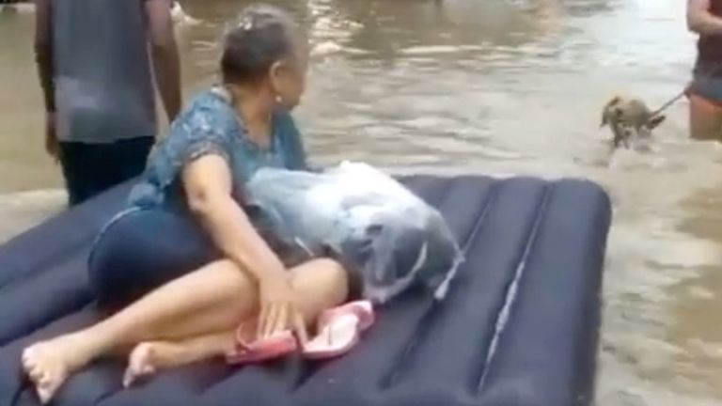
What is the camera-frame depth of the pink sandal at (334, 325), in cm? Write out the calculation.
Edges: (302, 346), (373, 323)
Actual size across the view ≈ 13.3 cm
Size in the image = √((373 - 302)² + (346 - 323)²) = 75 px
Focal length ≈ 1520 px
Distance from the camera = focal length · actual size / size in the image = 1520 · 13.3 / 75 = 269.5 cm
